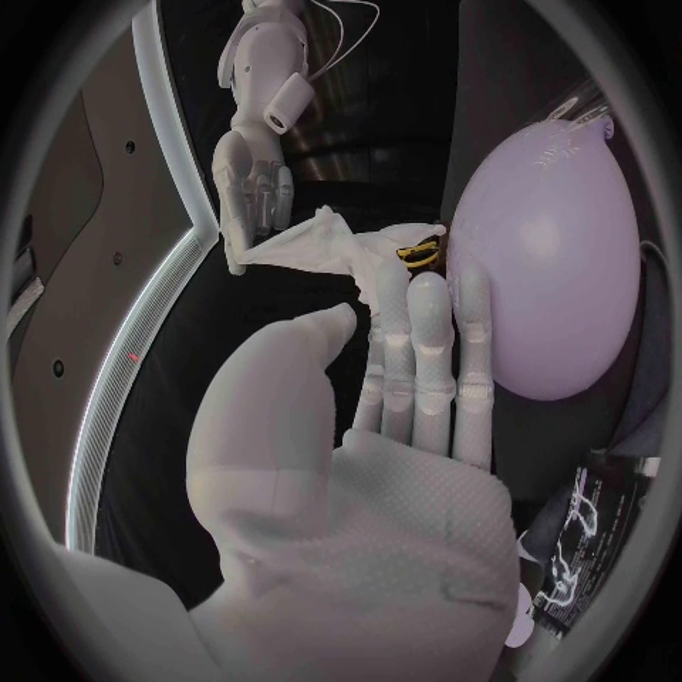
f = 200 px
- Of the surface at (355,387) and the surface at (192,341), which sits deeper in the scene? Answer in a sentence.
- The surface at (192,341) is further.
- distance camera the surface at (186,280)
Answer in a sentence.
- The camera is 1.138 m from the surface at (186,280).
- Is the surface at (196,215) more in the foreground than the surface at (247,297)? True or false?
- False.
